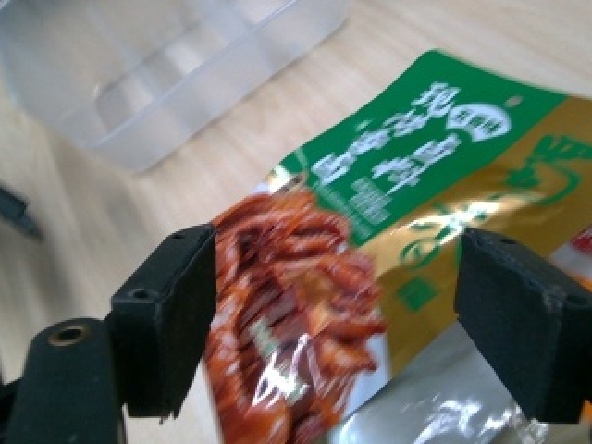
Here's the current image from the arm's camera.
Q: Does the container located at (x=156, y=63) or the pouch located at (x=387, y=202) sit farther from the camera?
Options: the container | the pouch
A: the container
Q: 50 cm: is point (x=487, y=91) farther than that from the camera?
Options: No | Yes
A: No
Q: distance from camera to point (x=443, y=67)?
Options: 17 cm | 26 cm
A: 26 cm
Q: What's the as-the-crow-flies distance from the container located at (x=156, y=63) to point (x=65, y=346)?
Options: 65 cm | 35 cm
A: 35 cm
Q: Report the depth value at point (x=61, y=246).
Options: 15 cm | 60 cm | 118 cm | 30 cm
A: 30 cm
